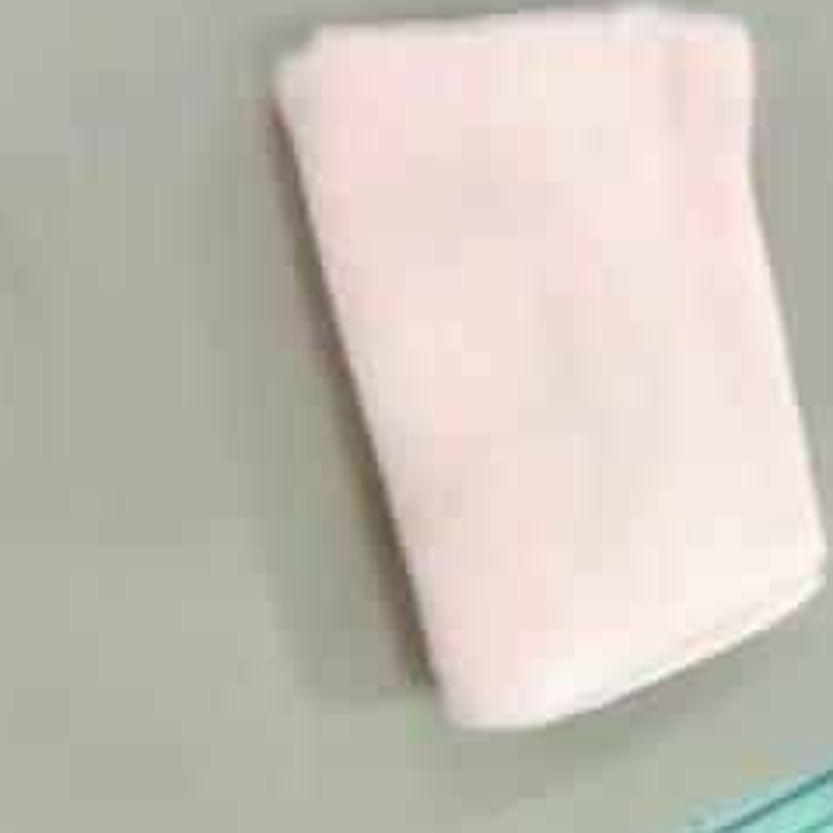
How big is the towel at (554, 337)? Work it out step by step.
True span ≈ 25.4 cm
Edges: (507, 20), (609, 698)
Apparent span = √((609 − 507)² + (698 − 20)²) = 686 px
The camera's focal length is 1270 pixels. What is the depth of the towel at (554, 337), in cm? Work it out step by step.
Distance from the camera = focal length × true span ÷ apparent span = 1270 × 25.4 ÷ 686 = 47.0 cm
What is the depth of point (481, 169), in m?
0.44
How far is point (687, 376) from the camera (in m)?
0.47
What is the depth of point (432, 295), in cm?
43.2
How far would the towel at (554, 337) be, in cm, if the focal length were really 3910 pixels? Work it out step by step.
Distance from the camera = focal length × true span ÷ apparent span = 3910 × 25.4 ÷ 686 = 144.8 cm
